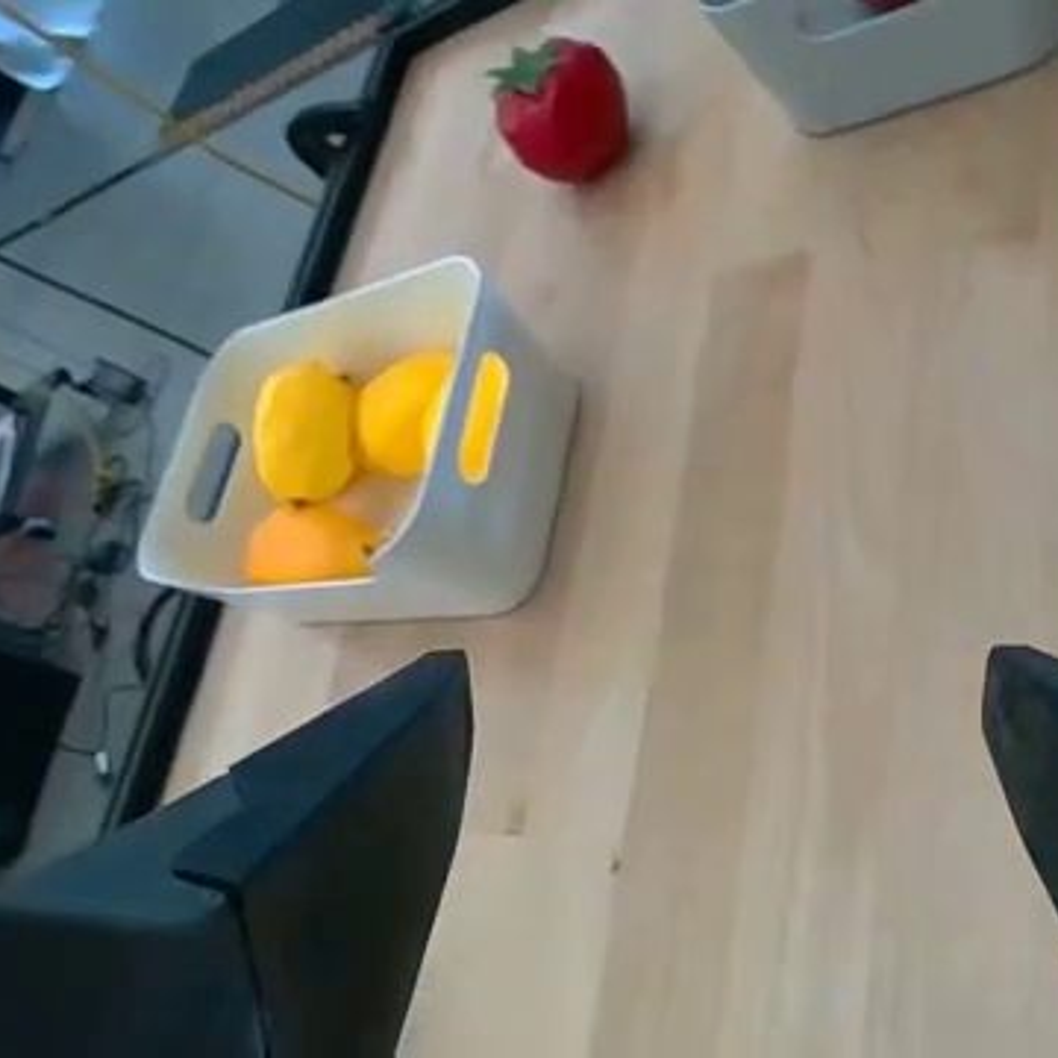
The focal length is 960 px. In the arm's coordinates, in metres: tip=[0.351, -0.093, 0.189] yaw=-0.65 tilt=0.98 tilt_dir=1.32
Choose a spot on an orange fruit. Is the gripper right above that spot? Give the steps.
Orange fruit: pixel (312, 542)
Spot straight below the gripper: (1045, 926)
Gap right in the picture ≈ -0.275 m
Gap up in the picture ≈ 0.179 m
Picture right, in the arm's axes = (cos(yaw), sin(yaw)) = (cos(-0.65), sin(-0.65)) = (0.796, -0.605)
Picture up, in the arm's axes = (-sin(yaw), cos(yaw)) = (0.605, 0.796)
Move = gap right · picture right + gap up · picture up = -0.275 · (0.796, -0.605) + 0.179 · (0.605, 0.796) = (-0.111, 0.309) m
Goal = tip + move = (0.351, -0.093) + (-0.111, 0.309) = (0.240, 0.216) m
Length of the move = √((-0.111)² + 0.309²) = 0.328 m
Lined up (within 0.02 m)? 0.328 ≥ 0.02, so no
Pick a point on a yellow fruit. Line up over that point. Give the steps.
Yellow fruit: pixel (298, 430)
Spot straight below the gripper: (1045, 926)
Gap right in the picture ≈ -0.270 m
Gap up in the picture ≈ 0.224 m
Picture right, in the arm's axes = (cos(yaw), sin(yaw)) = (cos(-0.65), sin(-0.65)) = (0.796, -0.605)
Picture up, in the arm's axes = (-sin(yaw), cos(yaw)) = (0.605, 0.796)
Move = gap right · picture right + gap up · picture up = -0.270 · (0.796, -0.605) + 0.224 · (0.605, 0.796) = (-0.079, 0.342) m
Goal = tip + move = (0.351, -0.093) + (-0.079, 0.342) = (0.272, 0.249) m
Length of the move = √((-0.079)² + 0.342²) = 0.351 m
Lined up before moving (within 0.02 m)? 0.351 ≥ 0.02, so no
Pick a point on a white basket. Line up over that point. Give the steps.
White basket: pixel (468, 530)
Spot straight below the gripper: (1045, 926)
Gap right in the picture ≈ -0.176 m
Gap up in the picture ≈ 0.152 m
Picture right, in the arm's axes = (cos(yaw), sin(yaw)) = (cos(-0.65), sin(-0.65)) = (0.796, -0.605)
Picture up, in the arm's axes = (-sin(yaw), cos(yaw)) = (0.605, 0.796)
Move = gap right · picture right + gap up · picture up = -0.176 · (0.796, -0.605) + 0.152 · (0.605, 0.796) = (-0.048, 0.227) m
Goal = tip + move = (0.351, -0.093) + (-0.048, 0.227) = (0.303, 0.134) m
Length of the move = √((-0.048)² + 0.227²) = 0.232 m
Lined up before moving (within 0.02 m)? 0.232 ≥ 0.02, so no
